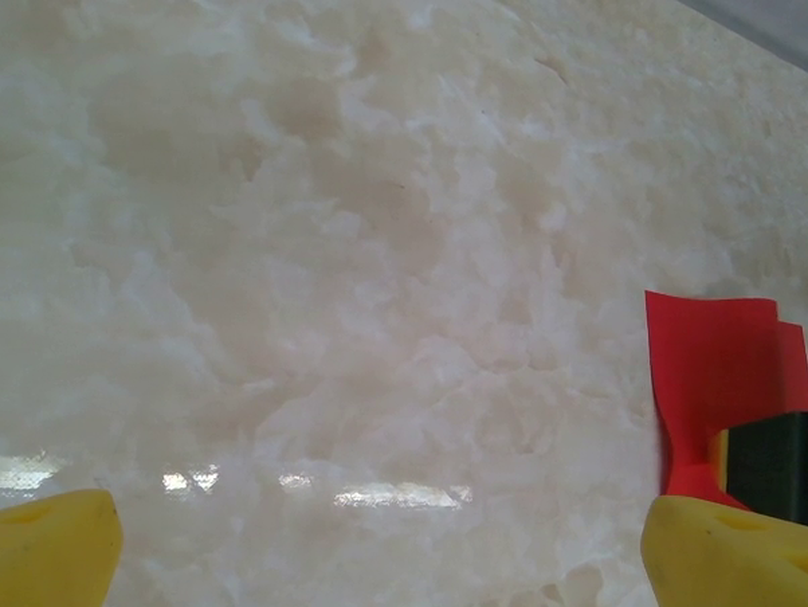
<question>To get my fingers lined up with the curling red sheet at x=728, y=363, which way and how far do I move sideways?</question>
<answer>23.0 cm to the right</answer>
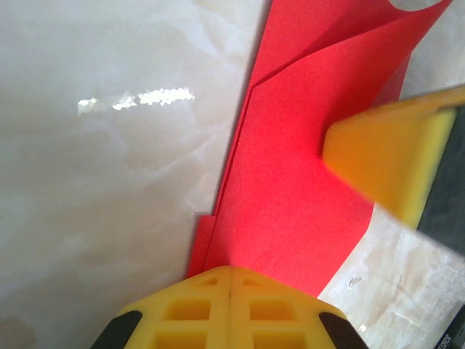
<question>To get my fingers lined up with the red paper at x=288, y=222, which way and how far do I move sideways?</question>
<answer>2.1 cm to the right</answer>
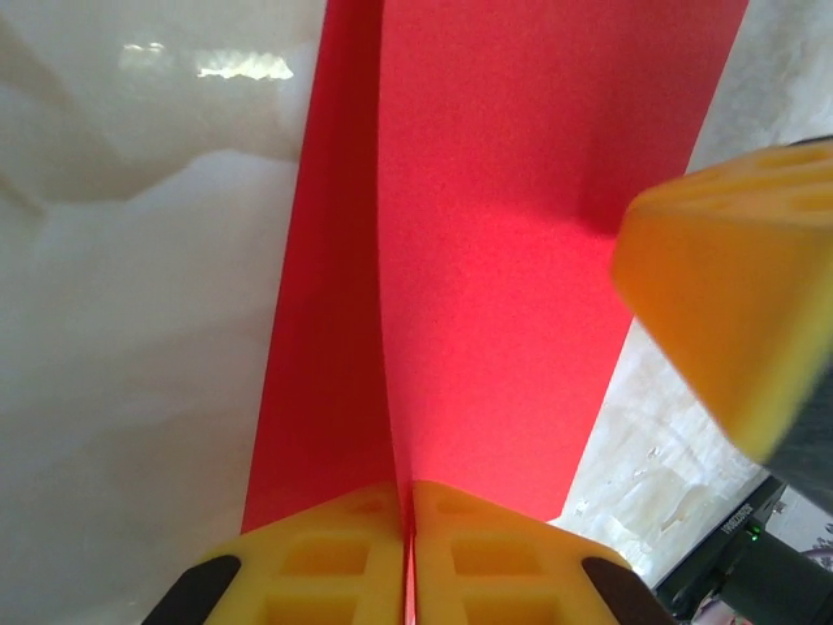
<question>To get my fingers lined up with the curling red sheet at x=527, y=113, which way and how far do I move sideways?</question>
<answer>1.9 cm to the right</answer>
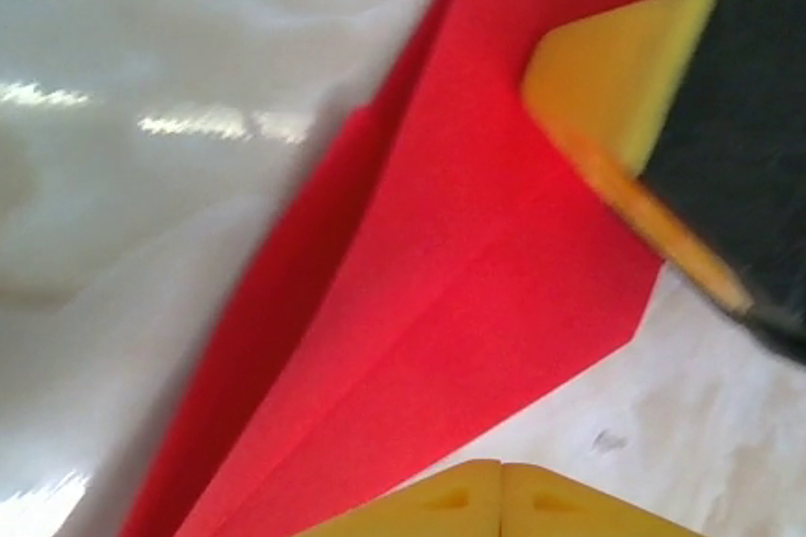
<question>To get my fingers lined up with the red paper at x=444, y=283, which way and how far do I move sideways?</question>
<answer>1.2 cm to the left</answer>
